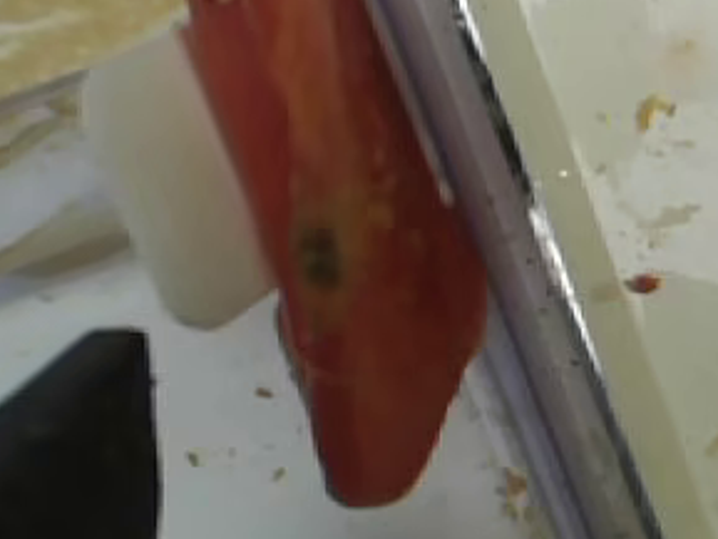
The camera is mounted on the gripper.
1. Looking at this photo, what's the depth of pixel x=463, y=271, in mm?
191
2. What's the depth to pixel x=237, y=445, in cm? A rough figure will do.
23
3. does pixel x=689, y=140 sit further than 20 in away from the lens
no
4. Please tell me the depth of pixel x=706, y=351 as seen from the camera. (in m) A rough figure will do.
0.22
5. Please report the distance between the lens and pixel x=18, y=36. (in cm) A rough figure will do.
21
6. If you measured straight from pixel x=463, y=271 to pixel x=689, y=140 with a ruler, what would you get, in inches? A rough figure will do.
2
